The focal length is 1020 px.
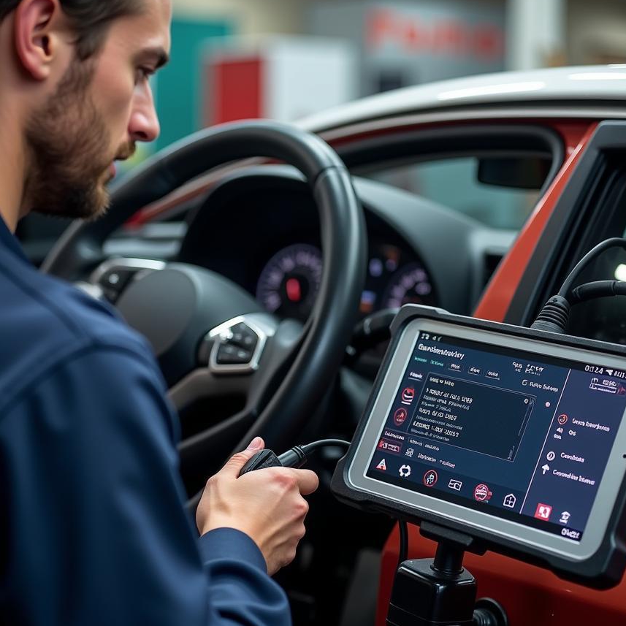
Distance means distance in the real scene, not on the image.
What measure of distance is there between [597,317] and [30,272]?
2.45ft

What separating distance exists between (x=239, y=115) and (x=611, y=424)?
359 inches

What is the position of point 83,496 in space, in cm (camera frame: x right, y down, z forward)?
(-15, 12, 67)

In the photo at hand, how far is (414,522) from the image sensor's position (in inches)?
39.8

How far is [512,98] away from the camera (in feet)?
4.77

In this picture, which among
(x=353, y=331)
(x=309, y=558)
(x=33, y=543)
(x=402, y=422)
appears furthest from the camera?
(x=309, y=558)

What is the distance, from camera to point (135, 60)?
0.92m

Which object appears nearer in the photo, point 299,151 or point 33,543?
point 33,543

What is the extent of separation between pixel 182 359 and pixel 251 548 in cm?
59

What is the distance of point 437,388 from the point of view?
106 cm

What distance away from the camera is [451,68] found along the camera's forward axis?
468 inches

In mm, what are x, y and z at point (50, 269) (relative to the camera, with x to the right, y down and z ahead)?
(-446, -74, 1737)

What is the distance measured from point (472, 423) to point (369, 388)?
55 cm

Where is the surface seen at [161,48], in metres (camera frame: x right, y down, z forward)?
(-0.14, -0.25, 0.95)

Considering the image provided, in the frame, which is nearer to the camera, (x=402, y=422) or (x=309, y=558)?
(x=402, y=422)

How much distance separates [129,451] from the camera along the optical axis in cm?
69

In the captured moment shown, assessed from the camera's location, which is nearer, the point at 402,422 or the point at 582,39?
the point at 402,422

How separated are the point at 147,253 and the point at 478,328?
4.03 ft

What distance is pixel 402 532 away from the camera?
43.9 inches

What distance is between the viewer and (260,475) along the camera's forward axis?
3.22ft

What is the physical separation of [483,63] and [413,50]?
3.92 feet

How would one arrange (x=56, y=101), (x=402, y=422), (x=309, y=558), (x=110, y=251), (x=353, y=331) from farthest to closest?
(x=110, y=251), (x=309, y=558), (x=353, y=331), (x=402, y=422), (x=56, y=101)

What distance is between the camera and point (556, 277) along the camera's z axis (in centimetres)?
124
